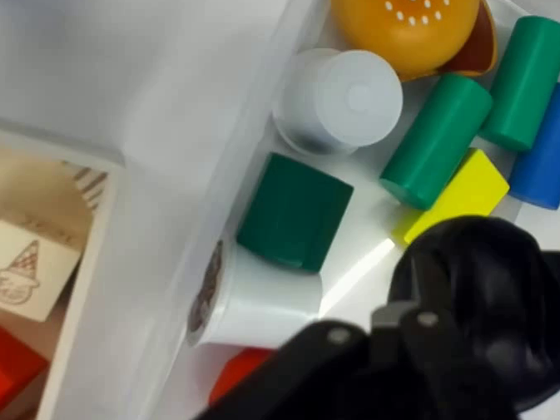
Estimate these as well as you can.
Operator: quick check: the spot at [438, 273] or the spot at [42, 410] closer to cam?
Robot: spot at [438, 273]
Operator: Let me know the depth of the spot at [140, 197]. Measure in centimetres. Number only.
Robot: 27.8
Operator: How far from the camera would you say the spot at [131, 338] is? Measure in centimetres. Number only.
Robot: 28.5
Operator: Along the viewing direction, how far away is the spot at [68, 230]? Measure in centimetres. Number only.
Robot: 26.3
Operator: Roughly how far is the spot at [140, 197] from the spot at [438, 273] in the actual scene? Measure in centimetres. Number only.
Robot: 16.5
Operator: The spot at [446, 414] or the spot at [5, 67]: which one is nearer the camera?
Robot: spot at [446, 414]
Operator: How much is the distance from the spot at [446, 414] to the spot at [42, 410]? Measure in centimetres. Number only.
Robot: 17.1
